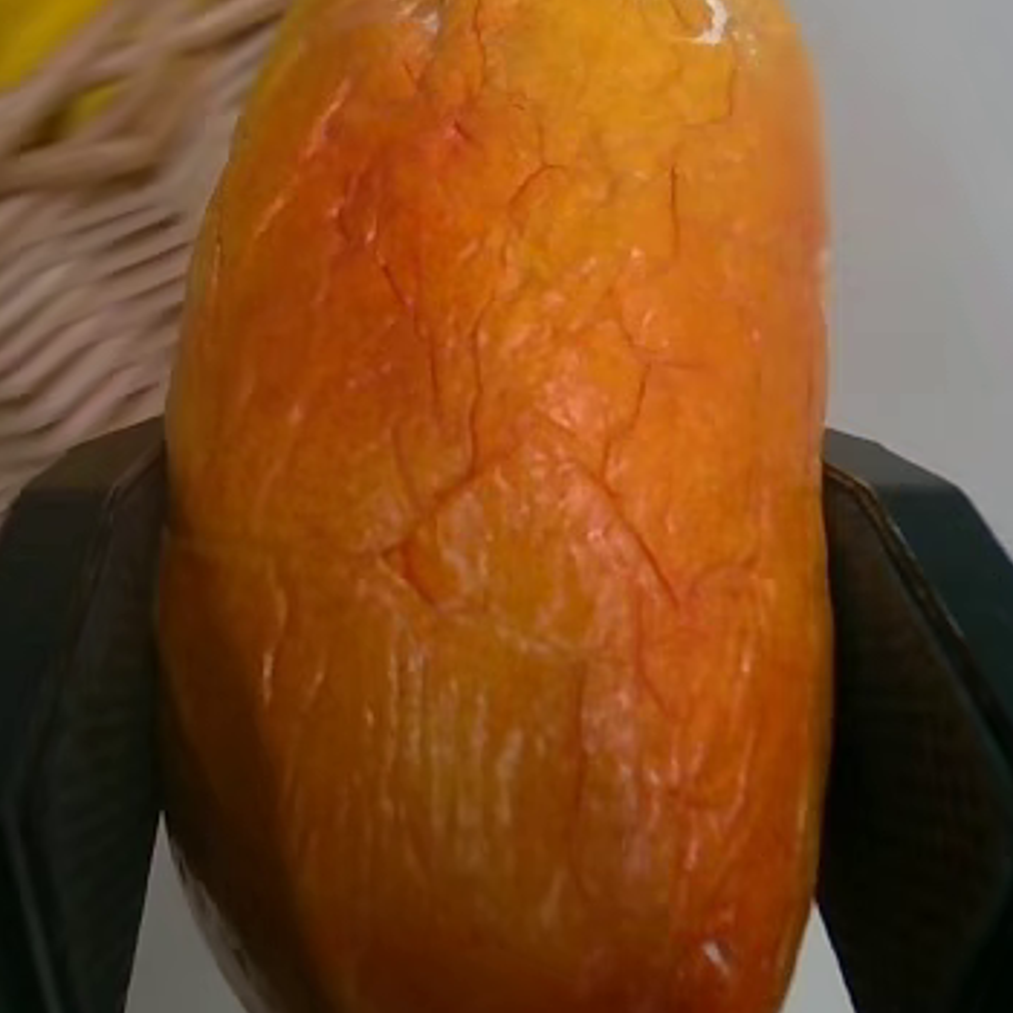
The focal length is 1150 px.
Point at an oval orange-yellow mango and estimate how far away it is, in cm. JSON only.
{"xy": [502, 435], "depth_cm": 6.6}
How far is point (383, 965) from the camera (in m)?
0.063
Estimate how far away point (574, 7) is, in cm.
7.9
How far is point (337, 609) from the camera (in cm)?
6.6
